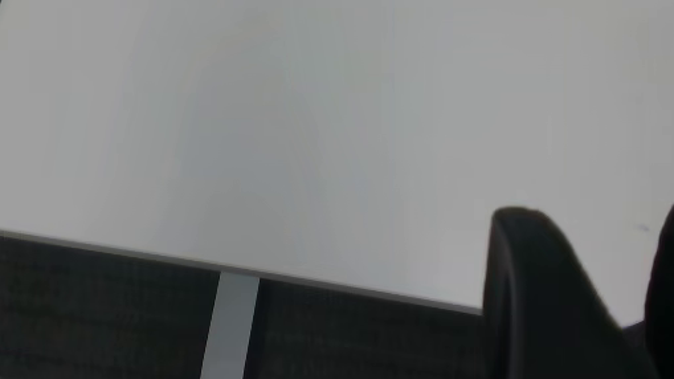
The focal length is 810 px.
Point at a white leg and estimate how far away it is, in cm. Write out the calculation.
Pixel: (225, 353)
Edge pixels: (209, 329), (249, 336)
Apparent span = √((249 - 209)² + (336 - 329)²) = 41 px
True span ≈ 5.5 cm
Depth = focal length × true span / apparent span = 810 × 5.5 / 41 = 108.7 cm
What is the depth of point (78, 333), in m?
1.153
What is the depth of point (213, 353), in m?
1.109
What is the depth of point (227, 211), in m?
0.490
